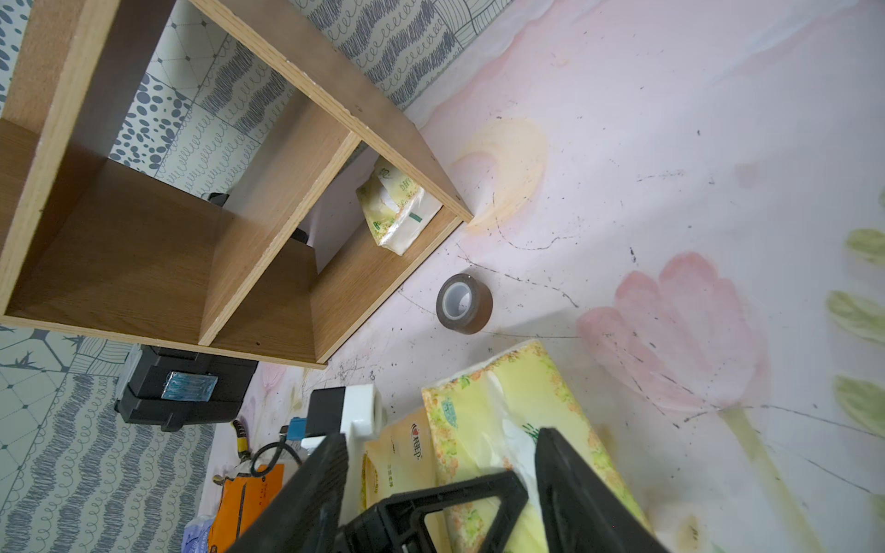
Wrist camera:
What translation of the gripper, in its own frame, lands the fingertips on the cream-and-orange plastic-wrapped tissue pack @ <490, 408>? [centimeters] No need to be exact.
Right 3 cm, down 8 cm and forward 8 cm.
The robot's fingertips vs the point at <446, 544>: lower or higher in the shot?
Higher.
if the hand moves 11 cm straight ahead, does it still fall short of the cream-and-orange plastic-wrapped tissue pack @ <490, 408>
No.
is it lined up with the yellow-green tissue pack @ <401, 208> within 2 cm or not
No.
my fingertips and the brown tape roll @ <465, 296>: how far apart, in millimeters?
229 mm.
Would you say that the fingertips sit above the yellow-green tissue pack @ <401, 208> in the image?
No.
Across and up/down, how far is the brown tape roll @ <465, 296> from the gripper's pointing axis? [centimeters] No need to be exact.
Right 3 cm and down 8 cm.
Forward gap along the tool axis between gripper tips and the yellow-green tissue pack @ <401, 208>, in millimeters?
302 mm.
